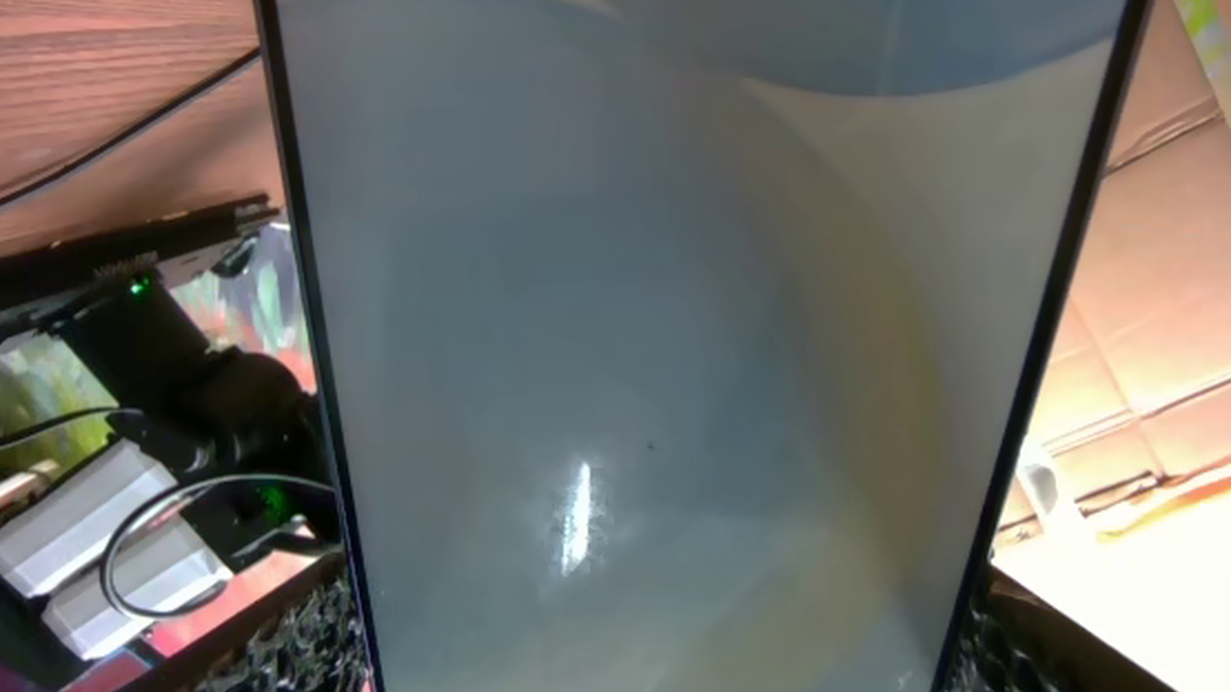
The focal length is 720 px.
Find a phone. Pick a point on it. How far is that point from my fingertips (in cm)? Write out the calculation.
Where the fingertips would meet: pixel (662, 591), depth ~ 9.5 cm
Phone: pixel (695, 165), depth ~ 6.8 cm
Ahead = object depth - fingertip depth = 6.8 - 9.5 = -2.7 cm
Right of the fingertips ~ 0.3 cm
Down from the fingertips ~ -5.0 cm
Total distance = sqrt(ahead**2 + right**2 + down**2) = sqrt((-2.7)**2 + 0.3**2 + (-5.0)**2) = 5.7 cm
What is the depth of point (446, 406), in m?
0.078
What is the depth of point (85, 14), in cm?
25.1
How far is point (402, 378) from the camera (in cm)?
7.6
